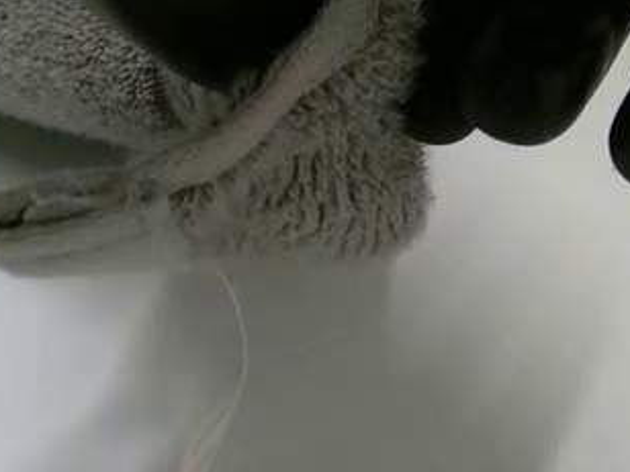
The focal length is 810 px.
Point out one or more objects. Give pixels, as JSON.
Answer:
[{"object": "loose thread", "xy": [215, 415]}]

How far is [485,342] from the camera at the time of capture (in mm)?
309

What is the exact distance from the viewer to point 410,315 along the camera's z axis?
302 millimetres

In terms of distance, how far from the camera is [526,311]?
0.327 m

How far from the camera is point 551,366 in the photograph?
0.311m

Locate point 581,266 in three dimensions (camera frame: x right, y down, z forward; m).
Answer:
(0.121, 0.014, 0.355)

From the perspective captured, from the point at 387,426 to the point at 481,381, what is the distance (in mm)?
47

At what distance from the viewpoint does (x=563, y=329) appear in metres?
0.328

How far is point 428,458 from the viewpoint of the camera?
0.265 metres

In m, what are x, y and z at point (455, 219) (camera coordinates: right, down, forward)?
(0.061, -0.007, 0.347)

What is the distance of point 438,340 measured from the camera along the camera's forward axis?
29.9 centimetres

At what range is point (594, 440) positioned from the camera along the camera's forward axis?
0.964 feet
